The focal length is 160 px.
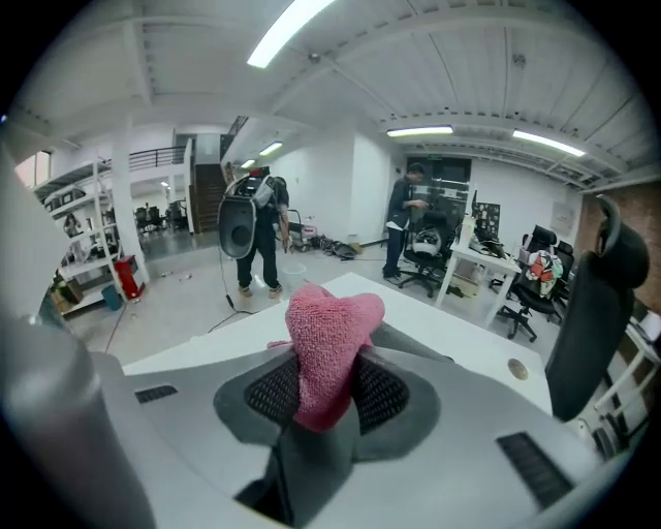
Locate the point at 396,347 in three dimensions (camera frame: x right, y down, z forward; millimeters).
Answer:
(65, 76, 135)

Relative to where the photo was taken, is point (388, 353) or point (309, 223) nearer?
point (388, 353)

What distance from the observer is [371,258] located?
297.9 cm

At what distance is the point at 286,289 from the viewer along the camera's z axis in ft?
6.081

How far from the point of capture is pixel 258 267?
240.4 centimetres

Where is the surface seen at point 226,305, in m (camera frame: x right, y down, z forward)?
(-1.099, 0.390, 1.492)

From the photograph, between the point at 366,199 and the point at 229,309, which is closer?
the point at 229,309

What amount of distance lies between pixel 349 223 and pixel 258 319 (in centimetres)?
298.9

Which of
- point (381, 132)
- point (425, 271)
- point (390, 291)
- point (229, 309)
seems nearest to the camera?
point (390, 291)

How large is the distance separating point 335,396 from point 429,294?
2.115 m

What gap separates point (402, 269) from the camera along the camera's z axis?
2.421 metres

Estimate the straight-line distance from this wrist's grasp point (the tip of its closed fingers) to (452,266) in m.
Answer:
1.476

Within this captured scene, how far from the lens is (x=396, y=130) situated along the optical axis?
7.081 feet

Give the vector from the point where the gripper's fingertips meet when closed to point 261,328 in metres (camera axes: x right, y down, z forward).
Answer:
(-0.125, 0.063, 0.178)

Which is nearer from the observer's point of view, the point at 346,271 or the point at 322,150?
the point at 346,271

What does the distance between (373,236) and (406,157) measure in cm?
277.7

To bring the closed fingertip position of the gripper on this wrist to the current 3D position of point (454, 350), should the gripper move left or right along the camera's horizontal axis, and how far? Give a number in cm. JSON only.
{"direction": "right", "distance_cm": 25.4}

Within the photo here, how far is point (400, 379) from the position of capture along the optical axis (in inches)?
2.54

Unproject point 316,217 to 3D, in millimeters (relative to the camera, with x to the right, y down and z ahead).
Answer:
(-288, -1213, 3567)

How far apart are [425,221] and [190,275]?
3.675m

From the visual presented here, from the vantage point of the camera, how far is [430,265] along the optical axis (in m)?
1.711

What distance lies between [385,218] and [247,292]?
375.4 centimetres

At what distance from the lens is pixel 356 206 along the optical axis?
303.9 cm

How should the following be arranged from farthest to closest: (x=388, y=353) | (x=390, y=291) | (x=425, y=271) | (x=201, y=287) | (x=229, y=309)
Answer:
(x=425, y=271) → (x=201, y=287) → (x=229, y=309) → (x=390, y=291) → (x=388, y=353)

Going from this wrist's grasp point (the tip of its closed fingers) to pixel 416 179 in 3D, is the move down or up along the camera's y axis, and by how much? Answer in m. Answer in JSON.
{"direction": "up", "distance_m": 1.146}

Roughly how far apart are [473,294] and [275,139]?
5730 millimetres

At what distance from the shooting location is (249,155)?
4.504 metres
